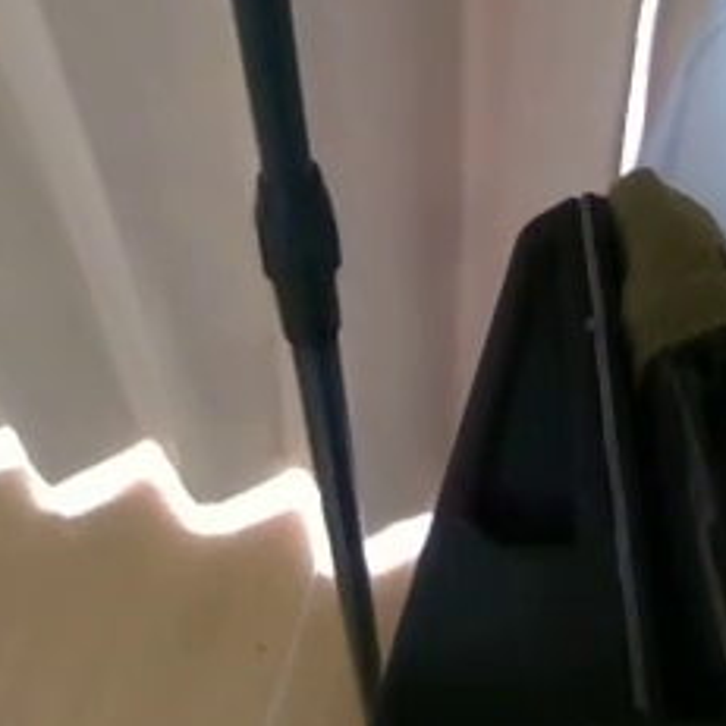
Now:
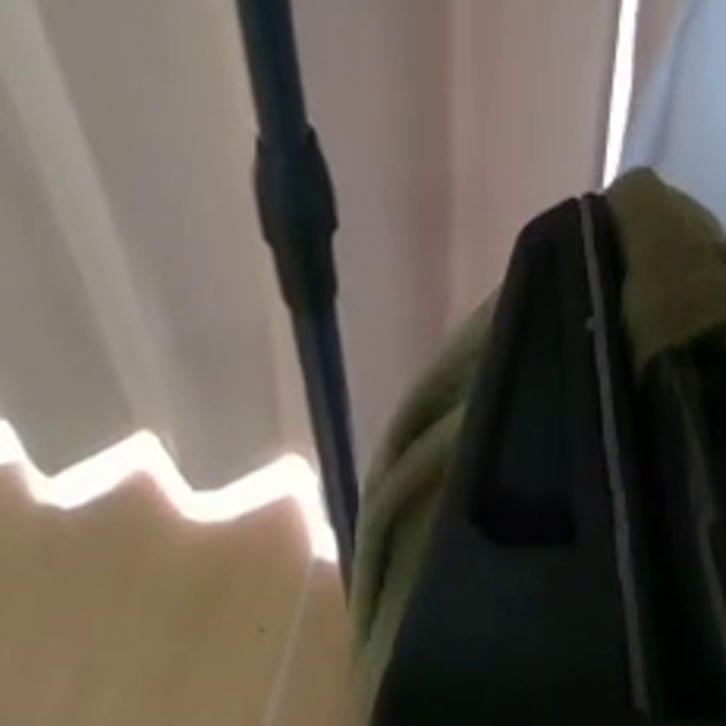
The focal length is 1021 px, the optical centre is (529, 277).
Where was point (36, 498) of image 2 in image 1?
[39, 505]
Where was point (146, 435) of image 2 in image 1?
[150, 445]
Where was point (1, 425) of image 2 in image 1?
[6, 431]
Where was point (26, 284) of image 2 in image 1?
[32, 293]
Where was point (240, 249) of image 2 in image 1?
[246, 265]
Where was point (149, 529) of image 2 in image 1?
[151, 540]
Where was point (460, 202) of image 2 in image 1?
[468, 225]
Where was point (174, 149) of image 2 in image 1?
[181, 164]
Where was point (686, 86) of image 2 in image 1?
[698, 123]
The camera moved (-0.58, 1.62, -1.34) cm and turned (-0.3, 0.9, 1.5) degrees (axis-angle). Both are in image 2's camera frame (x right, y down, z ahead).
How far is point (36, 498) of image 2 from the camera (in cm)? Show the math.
Match in image 1: (39, 505)
Lens distortion: small
Without the rotation = (39, 505) rotated by (0.3, -0.9, -1.5) degrees = (26, 514)
Parallax in y = 514 - 498 = 16 px
Pixels from centre = 514 - 277 = 237 px
Depth = (focal length × move down - pixels from centre × move ahead) / parallax = (1021 × 1.62 - 237 × (-1.34)) / 16 = (1654.02 - (-317.58)) / 16 = 1971.6 / 16 = 123.2 cm
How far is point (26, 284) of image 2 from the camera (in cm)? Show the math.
Match in image 1: (32, 293)
Lens distortion: small
Without the rotation = (32, 293) rotated by (0.3, -0.9, -1.5) degrees = (13, 301)
Parallax in y = 301 - 284 = 17 px
Pixels from centre = 301 - 277 = 24 px
Depth = (focal length × move down - pixels from centre × move ahead) / parallax = (1021 × 1.62 - 24 × (-1.34)) / 17 = (1654.02 - (-32.16)) / 17 = 1686.18 / 17 = 99.2 cm
